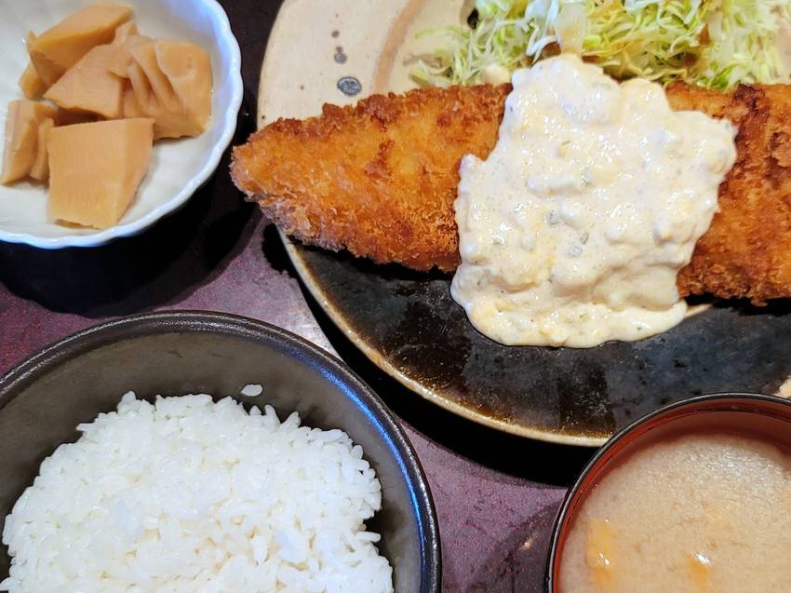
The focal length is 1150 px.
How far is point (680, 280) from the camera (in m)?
0.39
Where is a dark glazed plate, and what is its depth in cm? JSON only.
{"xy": [544, 373], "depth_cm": 38.0}
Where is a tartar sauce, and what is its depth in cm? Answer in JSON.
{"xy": [585, 208], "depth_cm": 37.5}
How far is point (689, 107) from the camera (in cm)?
38.6
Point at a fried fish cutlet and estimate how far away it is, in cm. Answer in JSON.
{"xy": [756, 246], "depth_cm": 38.1}
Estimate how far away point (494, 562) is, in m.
0.38
